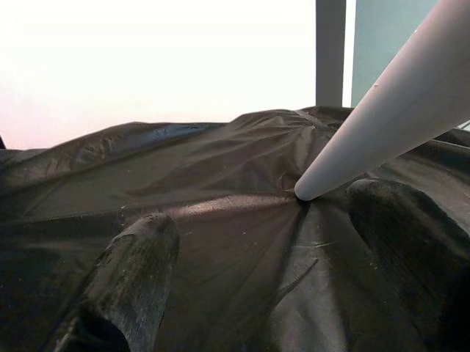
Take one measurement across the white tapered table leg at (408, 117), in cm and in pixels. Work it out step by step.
True size ≈ 2.9 cm
Edge pixels: (370, 88), (434, 138)
Apparent size = √((434 - 370)² + (138 - 88)²) = 81 px
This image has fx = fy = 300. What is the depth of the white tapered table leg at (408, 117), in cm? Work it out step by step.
Distance = focal length × true size / apparent size = 300 × 2.9 / 81 = 10.7 cm
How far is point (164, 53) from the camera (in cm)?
54.8
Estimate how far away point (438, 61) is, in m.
0.092
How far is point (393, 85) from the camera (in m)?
0.105
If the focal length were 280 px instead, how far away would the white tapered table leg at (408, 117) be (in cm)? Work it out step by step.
Distance = focal length × true size / apparent size = 280 × 2.9 / 81 = 10.0 cm
